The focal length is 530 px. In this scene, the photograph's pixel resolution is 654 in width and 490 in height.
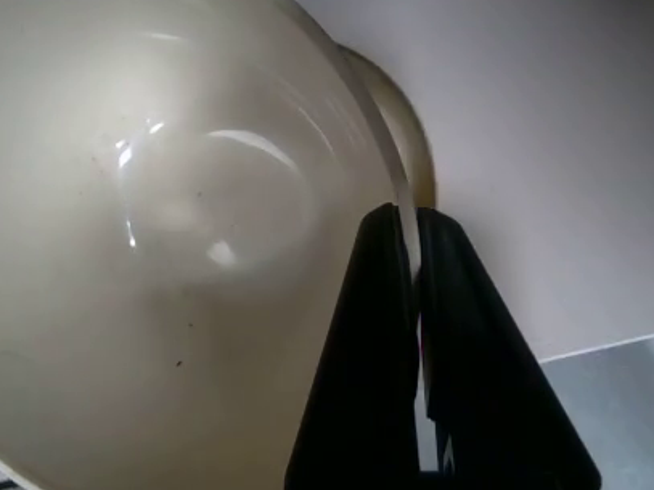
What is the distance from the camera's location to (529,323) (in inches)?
7.70

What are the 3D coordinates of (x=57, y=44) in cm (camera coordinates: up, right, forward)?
(5.8, -7.8, 15.7)

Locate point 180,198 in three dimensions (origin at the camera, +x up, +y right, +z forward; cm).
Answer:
(1.7, -5.1, 18.8)

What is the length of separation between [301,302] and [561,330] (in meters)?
0.10

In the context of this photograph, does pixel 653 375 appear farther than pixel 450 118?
Yes

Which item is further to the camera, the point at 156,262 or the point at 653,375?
the point at 653,375

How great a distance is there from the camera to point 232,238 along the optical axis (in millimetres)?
187

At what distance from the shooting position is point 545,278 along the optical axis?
7.72 inches

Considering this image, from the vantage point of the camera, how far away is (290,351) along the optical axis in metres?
0.18

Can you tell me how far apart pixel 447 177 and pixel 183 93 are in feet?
0.36

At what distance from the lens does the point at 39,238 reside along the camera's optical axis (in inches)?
7.19

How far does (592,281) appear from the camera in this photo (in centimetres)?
18.9

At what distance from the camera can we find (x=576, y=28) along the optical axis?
0.21 meters

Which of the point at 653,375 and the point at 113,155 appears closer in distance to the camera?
the point at 113,155

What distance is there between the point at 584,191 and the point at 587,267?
30mm

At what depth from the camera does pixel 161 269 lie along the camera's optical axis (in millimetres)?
194

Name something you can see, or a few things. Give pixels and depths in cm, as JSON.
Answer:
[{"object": "bowl", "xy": [134, 225], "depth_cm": 19.2}]

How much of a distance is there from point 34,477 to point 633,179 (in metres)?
0.22
